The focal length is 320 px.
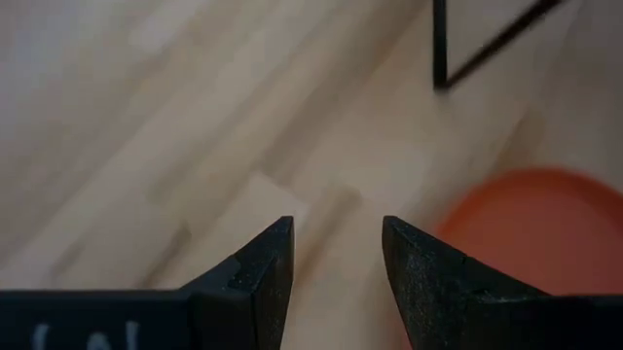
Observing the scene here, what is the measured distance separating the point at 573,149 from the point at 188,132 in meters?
0.292

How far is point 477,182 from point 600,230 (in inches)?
3.79

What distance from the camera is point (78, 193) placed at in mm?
177

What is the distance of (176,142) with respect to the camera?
195mm

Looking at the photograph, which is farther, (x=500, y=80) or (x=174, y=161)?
(x=500, y=80)

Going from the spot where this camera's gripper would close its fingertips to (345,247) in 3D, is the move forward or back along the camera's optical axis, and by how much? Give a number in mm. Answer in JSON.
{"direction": "forward", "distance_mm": 88}

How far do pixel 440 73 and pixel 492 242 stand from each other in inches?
5.09

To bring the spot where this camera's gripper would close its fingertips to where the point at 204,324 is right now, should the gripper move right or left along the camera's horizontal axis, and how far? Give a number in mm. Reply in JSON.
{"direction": "left", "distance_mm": 24}

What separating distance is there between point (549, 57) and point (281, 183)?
0.844 feet

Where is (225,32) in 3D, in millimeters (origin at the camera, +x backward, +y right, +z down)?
(-219, -62, -102)

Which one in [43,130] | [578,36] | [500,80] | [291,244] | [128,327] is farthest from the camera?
[578,36]

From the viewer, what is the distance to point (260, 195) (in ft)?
0.644

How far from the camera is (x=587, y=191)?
228mm

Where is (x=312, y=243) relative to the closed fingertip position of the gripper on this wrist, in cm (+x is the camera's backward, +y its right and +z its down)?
(-8.6, -1.0, 2.1)

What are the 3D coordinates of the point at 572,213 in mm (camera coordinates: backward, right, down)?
(-226, 188, 25)

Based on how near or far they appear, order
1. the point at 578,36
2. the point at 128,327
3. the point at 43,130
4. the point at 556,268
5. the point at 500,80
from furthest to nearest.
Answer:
the point at 578,36
the point at 500,80
the point at 556,268
the point at 43,130
the point at 128,327

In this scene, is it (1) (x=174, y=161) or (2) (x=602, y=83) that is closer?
(1) (x=174, y=161)

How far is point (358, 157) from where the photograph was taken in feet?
0.705

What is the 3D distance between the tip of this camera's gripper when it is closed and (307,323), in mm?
100

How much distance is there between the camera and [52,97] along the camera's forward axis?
187 mm

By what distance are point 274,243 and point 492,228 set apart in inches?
7.41

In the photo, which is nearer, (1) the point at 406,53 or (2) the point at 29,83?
(2) the point at 29,83

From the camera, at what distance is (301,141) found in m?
0.210

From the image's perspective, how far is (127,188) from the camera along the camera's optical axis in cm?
18.3

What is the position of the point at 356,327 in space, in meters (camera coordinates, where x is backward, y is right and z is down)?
(-0.187, 0.026, 0.089)

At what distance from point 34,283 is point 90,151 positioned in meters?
0.075

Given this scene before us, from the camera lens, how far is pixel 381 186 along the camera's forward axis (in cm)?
21.3
